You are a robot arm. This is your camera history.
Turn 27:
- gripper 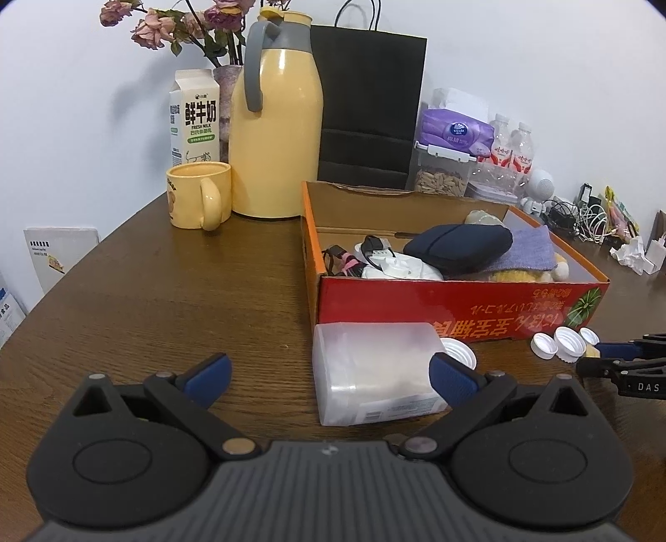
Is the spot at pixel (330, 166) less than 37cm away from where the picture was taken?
No.
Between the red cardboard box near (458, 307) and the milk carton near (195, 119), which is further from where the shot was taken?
The milk carton.
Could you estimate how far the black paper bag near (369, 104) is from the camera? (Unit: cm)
48.4cm.
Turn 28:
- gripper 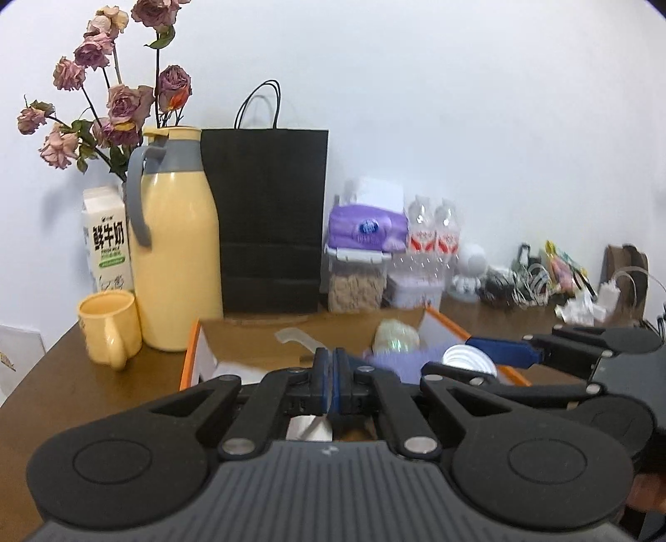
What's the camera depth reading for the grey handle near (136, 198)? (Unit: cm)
30.3cm.
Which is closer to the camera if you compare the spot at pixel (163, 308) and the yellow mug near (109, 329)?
The yellow mug near (109, 329).
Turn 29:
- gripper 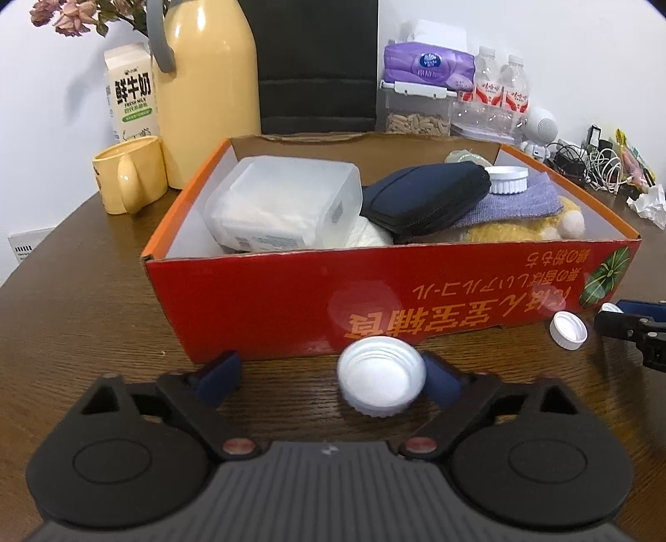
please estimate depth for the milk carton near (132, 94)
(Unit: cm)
33.7cm.
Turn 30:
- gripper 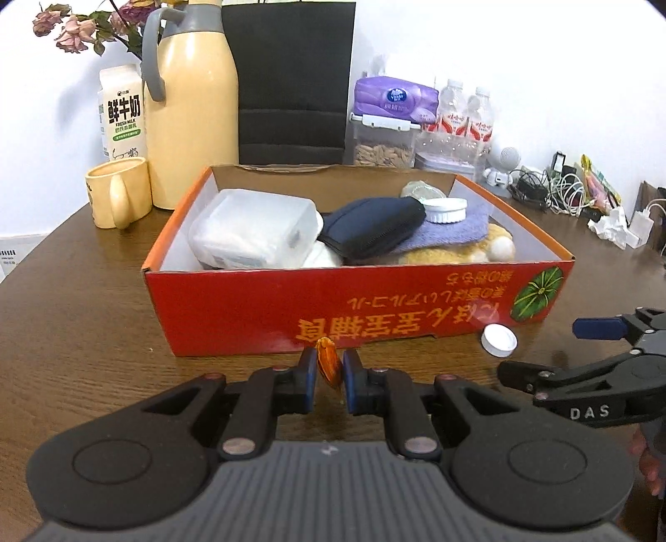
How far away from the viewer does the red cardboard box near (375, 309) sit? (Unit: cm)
19.0cm.
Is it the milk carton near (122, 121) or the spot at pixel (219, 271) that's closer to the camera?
The spot at pixel (219, 271).
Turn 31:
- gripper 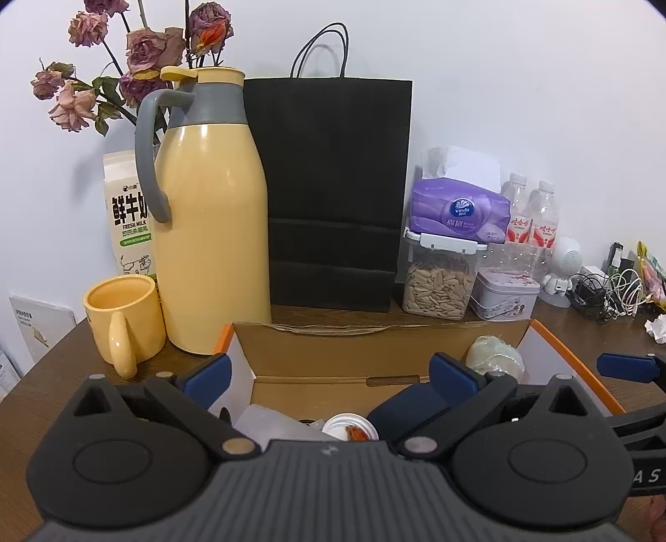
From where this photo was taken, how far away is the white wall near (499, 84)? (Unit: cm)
40.9cm.
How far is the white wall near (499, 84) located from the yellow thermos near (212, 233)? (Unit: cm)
52.5cm.
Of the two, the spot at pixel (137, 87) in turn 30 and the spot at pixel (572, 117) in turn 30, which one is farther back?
The spot at pixel (572, 117) in turn 30.
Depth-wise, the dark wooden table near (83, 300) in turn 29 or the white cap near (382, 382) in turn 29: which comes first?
The white cap.
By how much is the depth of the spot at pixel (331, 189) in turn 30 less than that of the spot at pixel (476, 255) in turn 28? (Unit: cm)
27.8cm.
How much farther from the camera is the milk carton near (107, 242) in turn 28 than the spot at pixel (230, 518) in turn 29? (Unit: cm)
38.0cm.
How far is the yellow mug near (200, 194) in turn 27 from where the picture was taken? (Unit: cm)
36.5cm.
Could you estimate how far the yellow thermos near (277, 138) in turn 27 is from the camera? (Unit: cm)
38.4cm.
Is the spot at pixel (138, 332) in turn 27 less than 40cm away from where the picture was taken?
Yes.
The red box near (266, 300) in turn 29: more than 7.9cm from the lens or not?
Yes.
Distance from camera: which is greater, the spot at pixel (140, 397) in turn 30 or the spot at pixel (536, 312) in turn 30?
The spot at pixel (536, 312) in turn 30.
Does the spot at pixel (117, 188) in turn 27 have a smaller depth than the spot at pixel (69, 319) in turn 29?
No.
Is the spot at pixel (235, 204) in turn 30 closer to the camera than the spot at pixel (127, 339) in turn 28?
Yes.
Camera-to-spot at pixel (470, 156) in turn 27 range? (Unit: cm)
48.8cm.
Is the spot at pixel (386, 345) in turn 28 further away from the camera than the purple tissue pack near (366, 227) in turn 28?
No.
